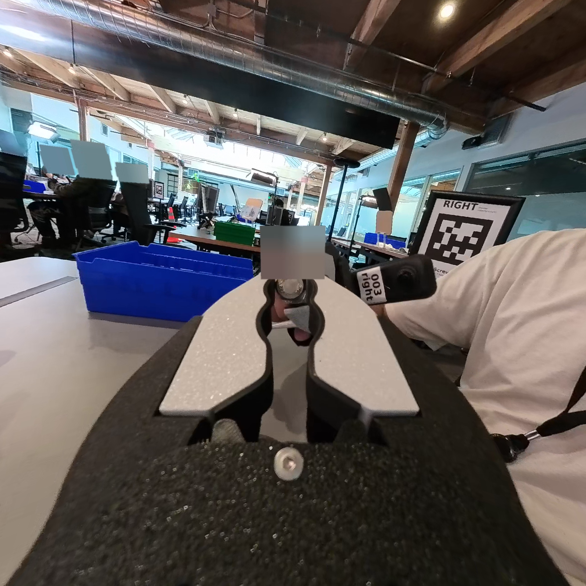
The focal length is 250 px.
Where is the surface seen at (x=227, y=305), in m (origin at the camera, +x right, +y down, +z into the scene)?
(-0.026, 0.005, 0.099)

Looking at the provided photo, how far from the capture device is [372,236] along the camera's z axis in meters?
2.895

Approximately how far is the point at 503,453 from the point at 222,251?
6.046ft

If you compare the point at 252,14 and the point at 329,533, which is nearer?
the point at 329,533

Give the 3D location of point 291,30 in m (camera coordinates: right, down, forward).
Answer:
(-0.024, -3.181, 2.974)

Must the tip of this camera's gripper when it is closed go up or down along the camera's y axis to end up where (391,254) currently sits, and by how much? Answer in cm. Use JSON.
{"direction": "up", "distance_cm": 33.6}

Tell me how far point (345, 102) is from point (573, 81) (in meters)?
2.558

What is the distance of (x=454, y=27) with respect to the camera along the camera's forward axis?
2.708 meters

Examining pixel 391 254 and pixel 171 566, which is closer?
pixel 171 566

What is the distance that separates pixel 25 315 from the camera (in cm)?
38.9

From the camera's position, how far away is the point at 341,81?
3171mm

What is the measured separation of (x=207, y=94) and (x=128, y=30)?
100.3 centimetres

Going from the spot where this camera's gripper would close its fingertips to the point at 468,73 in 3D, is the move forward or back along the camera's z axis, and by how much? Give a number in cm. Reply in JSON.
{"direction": "forward", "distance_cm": 301.8}

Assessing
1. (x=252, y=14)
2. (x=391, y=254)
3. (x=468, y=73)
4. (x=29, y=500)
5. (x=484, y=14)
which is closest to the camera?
(x=29, y=500)

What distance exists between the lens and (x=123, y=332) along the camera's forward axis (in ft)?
1.298

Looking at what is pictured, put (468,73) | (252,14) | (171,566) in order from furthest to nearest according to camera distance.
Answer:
(468,73)
(252,14)
(171,566)

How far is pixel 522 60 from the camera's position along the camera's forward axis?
9.427ft

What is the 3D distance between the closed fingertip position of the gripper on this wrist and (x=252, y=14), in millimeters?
4411

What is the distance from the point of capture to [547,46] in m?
2.666

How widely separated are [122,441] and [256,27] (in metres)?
4.312

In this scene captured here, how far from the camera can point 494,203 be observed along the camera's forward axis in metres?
0.713

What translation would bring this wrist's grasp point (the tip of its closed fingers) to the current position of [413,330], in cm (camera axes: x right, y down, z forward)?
(24.1, 8.5, 34.8)

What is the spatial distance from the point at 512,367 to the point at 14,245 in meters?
4.715

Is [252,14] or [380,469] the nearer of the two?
[380,469]

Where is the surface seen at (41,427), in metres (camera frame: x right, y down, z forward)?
(-0.229, 0.122, 0.224)

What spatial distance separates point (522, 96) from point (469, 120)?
56.1cm

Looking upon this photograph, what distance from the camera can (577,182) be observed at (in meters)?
2.874
